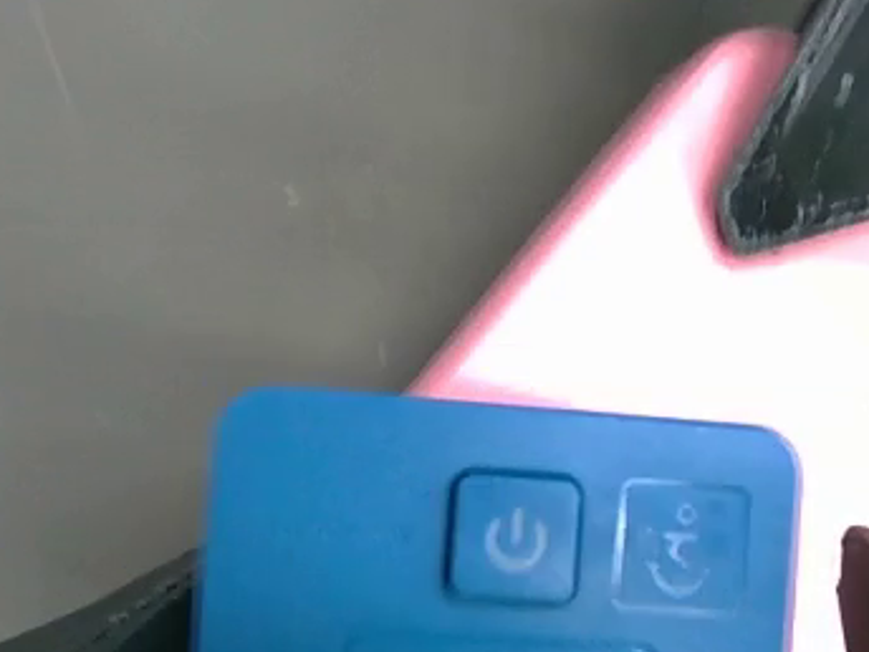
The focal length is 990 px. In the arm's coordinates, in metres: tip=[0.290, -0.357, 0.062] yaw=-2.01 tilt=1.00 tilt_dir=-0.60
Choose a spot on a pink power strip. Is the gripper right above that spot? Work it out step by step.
Pink power strip: at (829, 339)
Going straight down, the gripper lands at: (549, 555)
Offset right in the image ≈ 0.046 m
Offset up in the image ≈ 0.035 m
Image right, in the arm's axes = (cos(yaw), sin(yaw)) = (cos(-2.01), sin(-2.01)) = (-0.425, -0.905)
Image up, in the arm's axes = (-sin(yaw), cos(yaw)) = (0.905, -0.425)
Move = offset right * image right + offset up * image up = 0.046 * (-0.425, -0.905) + 0.035 * (0.905, -0.425) = (0.012, -0.057) m
Target = tip + move = (0.290, -0.357) + (0.012, -0.057) = (0.302, -0.414) m
Distance to move = sqrt(0.012^2 + (-0.057)^2) = 0.058 m
Lined up (within 0.02 m)? 0.058 >= 0.02, so no
